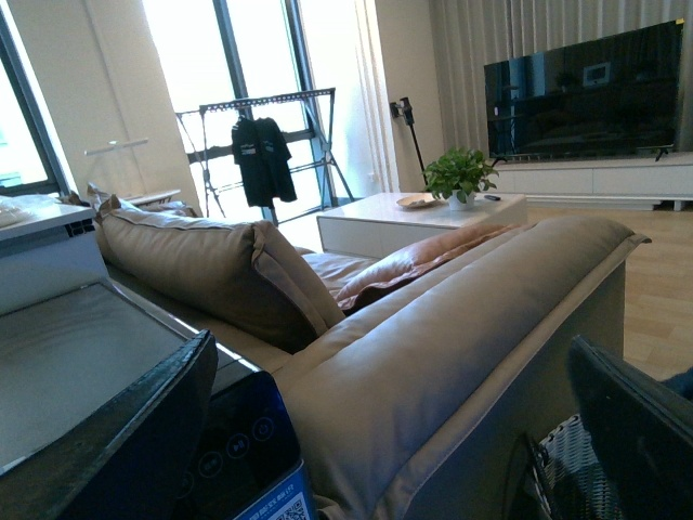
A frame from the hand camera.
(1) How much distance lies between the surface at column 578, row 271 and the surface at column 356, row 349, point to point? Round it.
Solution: 0.55m.
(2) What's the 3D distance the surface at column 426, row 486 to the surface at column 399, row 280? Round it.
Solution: 0.58m.
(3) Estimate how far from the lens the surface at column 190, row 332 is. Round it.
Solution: 0.45m.
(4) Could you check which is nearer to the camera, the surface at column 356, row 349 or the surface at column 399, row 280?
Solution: The surface at column 356, row 349.
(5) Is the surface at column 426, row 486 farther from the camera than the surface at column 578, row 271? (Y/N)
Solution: N.
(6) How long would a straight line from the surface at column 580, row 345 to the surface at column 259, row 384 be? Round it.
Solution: 0.29m.
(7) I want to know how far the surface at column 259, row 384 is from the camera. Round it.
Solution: 0.34m.
